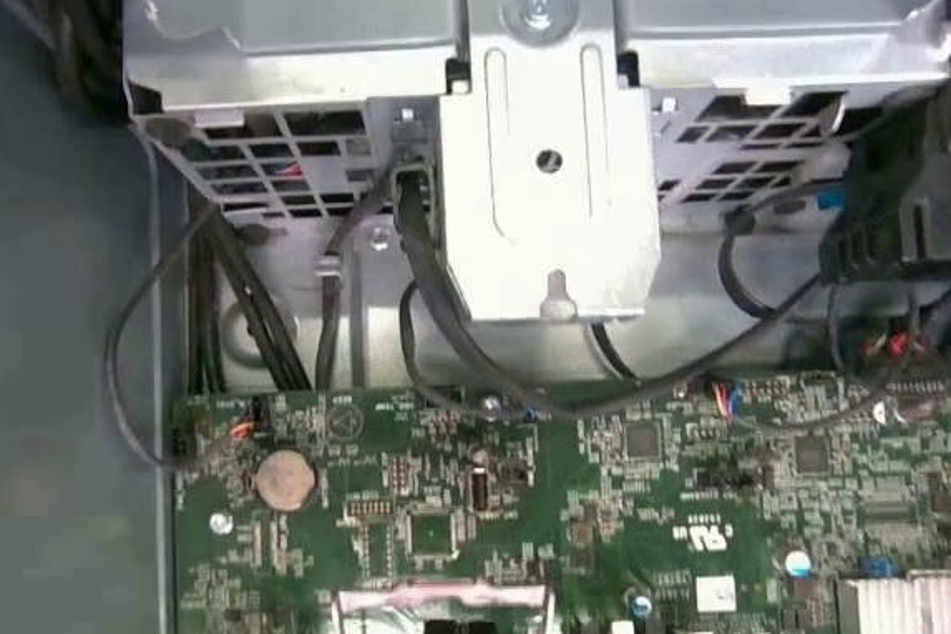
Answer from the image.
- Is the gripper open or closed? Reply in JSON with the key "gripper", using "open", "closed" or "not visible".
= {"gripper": "not visible"}
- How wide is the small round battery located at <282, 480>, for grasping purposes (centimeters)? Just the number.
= 2.1
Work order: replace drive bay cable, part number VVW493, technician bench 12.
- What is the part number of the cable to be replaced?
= The part number of the cable is VVW493.
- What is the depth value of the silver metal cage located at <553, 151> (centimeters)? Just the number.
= 14.9
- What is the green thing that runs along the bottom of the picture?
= A circuit board
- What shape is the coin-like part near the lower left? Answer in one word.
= Round
